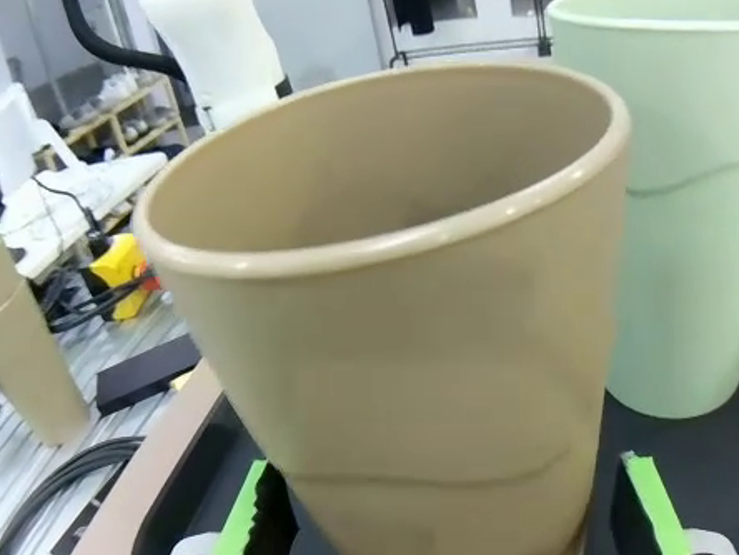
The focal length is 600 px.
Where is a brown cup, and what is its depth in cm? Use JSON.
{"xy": [385, 255], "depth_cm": 6.5}
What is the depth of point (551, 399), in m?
0.09
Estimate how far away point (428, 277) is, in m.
0.07
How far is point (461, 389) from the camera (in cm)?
7.9
